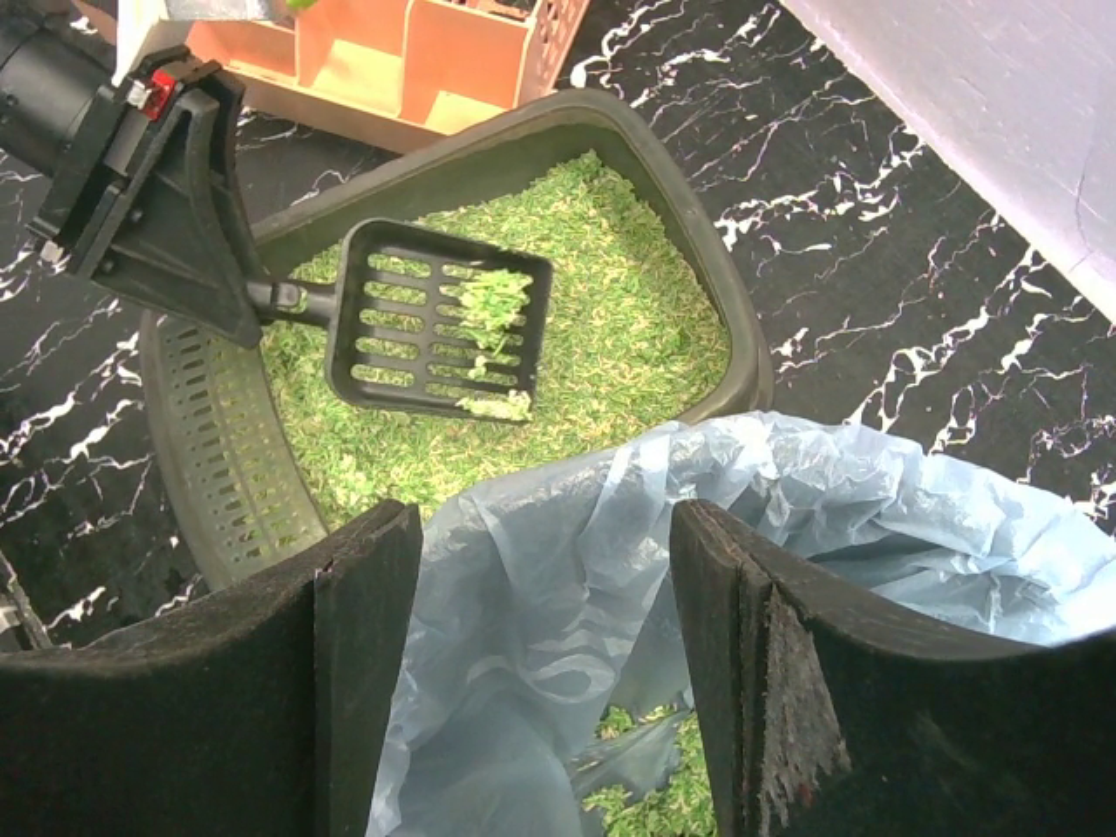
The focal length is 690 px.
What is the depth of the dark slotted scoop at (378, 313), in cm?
35.8
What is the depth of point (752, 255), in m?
0.49
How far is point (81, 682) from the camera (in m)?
0.06
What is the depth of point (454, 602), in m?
0.18
